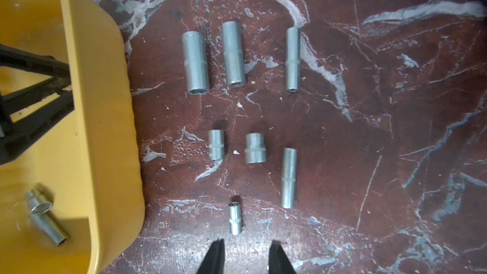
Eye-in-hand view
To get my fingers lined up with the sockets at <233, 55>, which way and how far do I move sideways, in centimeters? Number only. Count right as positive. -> -1.1
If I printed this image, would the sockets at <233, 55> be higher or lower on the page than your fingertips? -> higher
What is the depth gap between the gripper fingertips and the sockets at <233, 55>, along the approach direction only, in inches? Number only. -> 4.4
